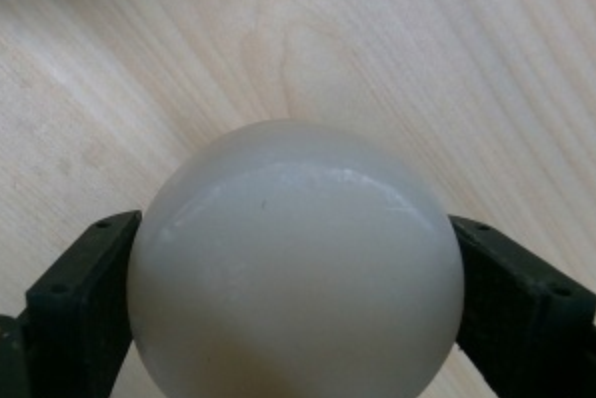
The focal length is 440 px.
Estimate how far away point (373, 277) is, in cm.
7.6
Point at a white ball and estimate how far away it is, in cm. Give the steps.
Location: (295, 265)
Edge pixels: (137, 240), (454, 333)
Size in pixels = √((454 - 137)² + (333 - 240)²) = 330 px
Actual size ≈ 6.2 cm
Depth = focal length × actual size / size in pixels = 440 × 6.2 / 330 = 8.3 cm
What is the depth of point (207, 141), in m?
0.152
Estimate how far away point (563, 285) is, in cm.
6.9
